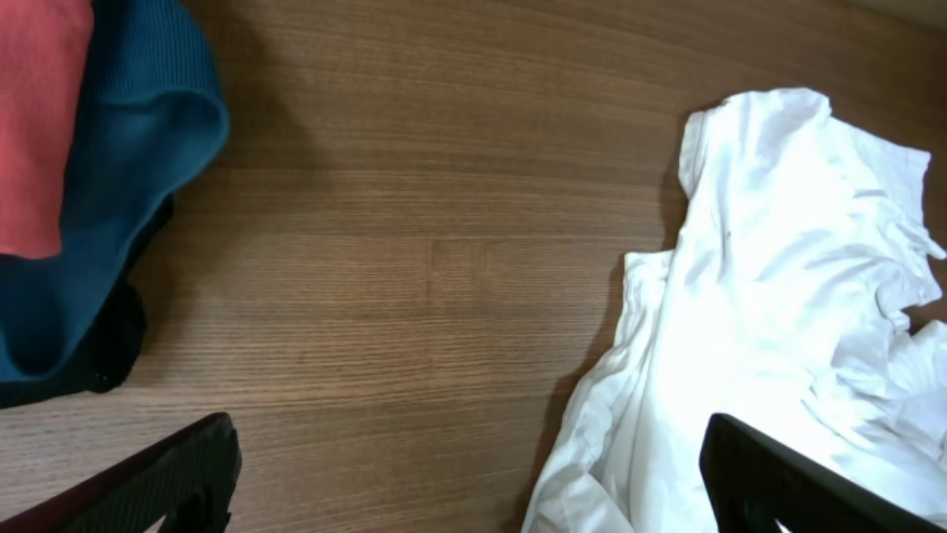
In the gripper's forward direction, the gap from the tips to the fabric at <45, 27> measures 100mm.
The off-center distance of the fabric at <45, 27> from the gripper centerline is 137mm left.
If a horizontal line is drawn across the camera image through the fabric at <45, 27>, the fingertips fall below it.
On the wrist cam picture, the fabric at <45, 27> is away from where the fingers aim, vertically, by 74mm up.
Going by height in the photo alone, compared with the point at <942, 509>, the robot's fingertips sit higher.
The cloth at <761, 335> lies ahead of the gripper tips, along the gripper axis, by 252mm.
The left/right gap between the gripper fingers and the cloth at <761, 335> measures 232mm right.
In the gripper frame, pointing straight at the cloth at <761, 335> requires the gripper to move down.
